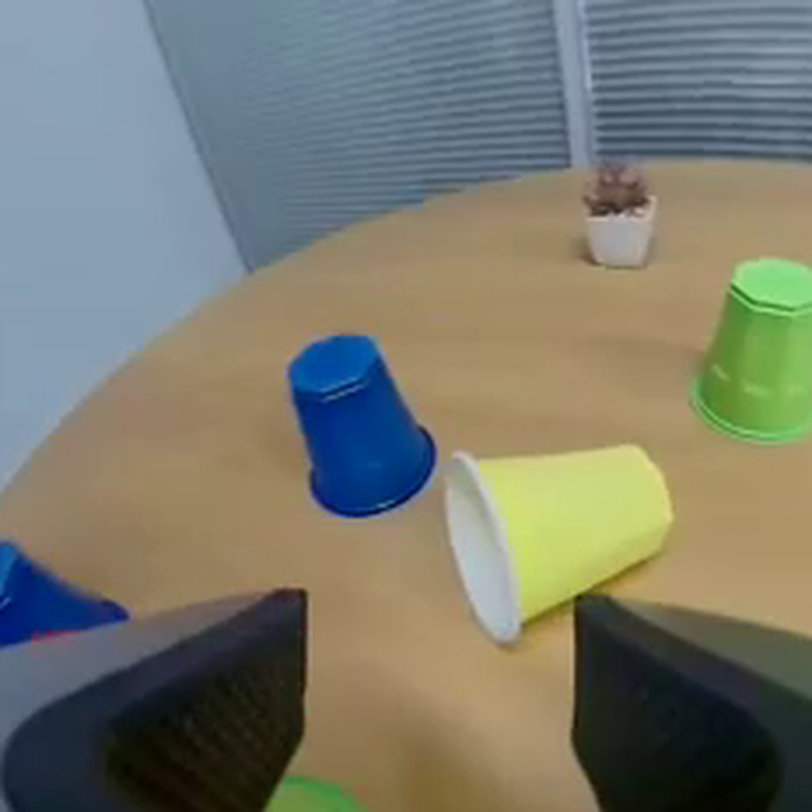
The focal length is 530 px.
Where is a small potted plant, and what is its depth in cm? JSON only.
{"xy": [621, 211], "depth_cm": 39.5}
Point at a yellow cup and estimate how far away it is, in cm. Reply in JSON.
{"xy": [551, 523], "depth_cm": 17.3}
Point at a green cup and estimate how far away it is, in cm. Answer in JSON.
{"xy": [761, 369], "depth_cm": 23.2}
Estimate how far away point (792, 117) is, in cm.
70.2
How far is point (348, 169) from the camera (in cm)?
121.8
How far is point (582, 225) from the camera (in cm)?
49.6
